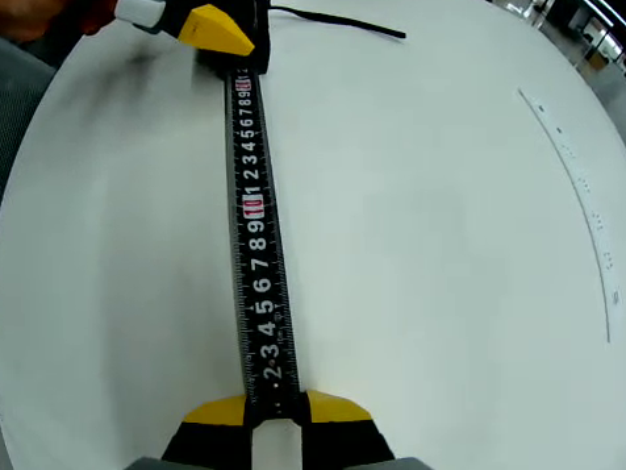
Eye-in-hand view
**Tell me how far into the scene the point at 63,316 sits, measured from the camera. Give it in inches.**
4.5 inches

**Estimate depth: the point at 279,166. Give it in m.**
0.158 meters

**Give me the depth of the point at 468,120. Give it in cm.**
19.3 centimeters

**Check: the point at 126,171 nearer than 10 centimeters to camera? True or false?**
False

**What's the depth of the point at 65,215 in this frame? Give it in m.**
0.137 meters

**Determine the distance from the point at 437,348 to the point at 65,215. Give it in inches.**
9.9 inches

